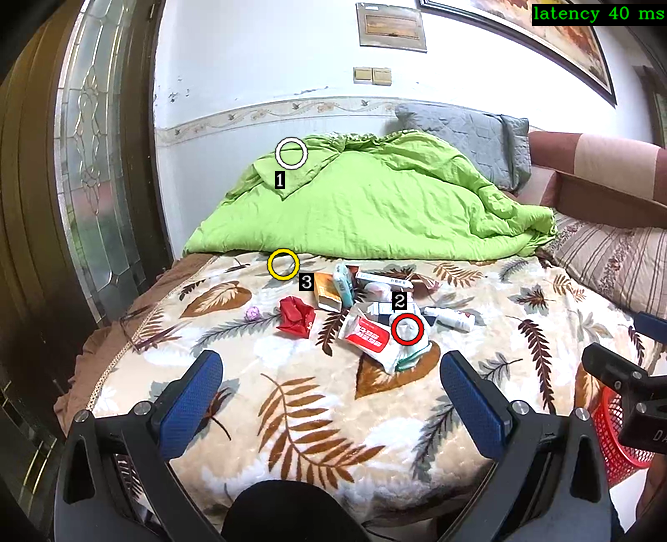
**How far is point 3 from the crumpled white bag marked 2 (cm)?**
Roughly 42.1 cm in a straight line.

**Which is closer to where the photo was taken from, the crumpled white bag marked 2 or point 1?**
Pretty sure it's the crumpled white bag marked 2.

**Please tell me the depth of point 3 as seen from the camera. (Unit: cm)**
About 68.0 cm from the camera.

